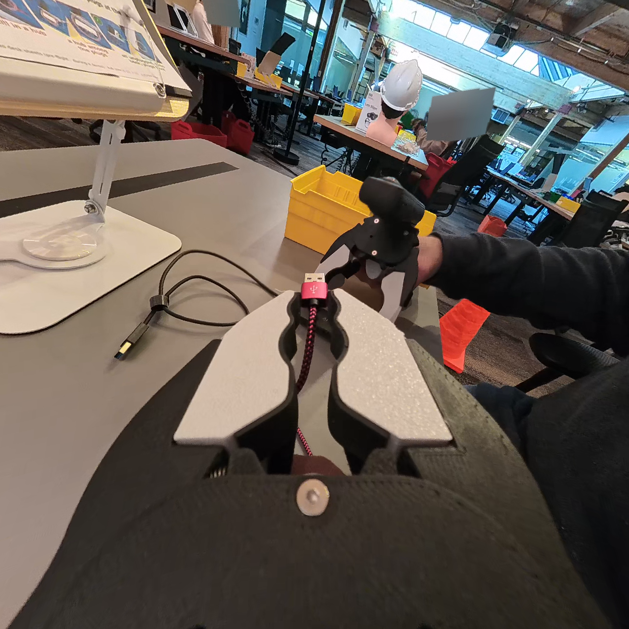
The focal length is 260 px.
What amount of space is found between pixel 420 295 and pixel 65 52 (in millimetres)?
534

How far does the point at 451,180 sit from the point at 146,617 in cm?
277.5

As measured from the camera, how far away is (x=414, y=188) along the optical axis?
2.286m

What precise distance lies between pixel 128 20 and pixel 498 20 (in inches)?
311.75

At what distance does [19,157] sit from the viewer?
1.379 ft

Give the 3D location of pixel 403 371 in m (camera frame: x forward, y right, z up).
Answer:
(0.081, 0.027, -0.017)

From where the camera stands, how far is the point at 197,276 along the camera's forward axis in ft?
1.104

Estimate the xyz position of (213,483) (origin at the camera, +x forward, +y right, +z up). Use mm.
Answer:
(51, -19, -33)

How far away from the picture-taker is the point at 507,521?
0.162ft

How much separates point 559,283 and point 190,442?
0.473 metres

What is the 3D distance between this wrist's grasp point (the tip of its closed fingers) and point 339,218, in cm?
34.4

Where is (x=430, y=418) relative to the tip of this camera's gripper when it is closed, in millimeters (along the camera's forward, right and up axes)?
(-76, 29, -37)

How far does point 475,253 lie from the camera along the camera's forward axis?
14.04 inches

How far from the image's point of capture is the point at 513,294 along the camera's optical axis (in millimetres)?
369

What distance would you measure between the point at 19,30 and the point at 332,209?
35.0 centimetres

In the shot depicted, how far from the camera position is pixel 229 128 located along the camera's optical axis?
3010 mm

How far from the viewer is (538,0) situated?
450.9 centimetres

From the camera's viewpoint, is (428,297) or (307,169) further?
(307,169)

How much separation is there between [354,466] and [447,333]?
143.6cm

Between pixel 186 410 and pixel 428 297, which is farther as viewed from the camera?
pixel 428 297

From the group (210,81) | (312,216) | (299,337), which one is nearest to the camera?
(299,337)

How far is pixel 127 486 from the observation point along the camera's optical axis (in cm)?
5.4

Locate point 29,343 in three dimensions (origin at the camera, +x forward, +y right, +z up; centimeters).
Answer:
(22.4, -24.2, -2.4)

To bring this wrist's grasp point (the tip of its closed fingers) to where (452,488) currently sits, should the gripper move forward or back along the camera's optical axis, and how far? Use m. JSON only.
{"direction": "back", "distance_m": 0.089}

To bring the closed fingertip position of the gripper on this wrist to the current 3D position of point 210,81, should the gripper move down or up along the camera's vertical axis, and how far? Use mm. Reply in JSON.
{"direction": "up", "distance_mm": 2261}

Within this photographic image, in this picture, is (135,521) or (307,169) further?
(307,169)

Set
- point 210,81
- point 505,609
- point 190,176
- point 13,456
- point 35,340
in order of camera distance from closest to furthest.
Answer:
1. point 505,609
2. point 13,456
3. point 35,340
4. point 190,176
5. point 210,81
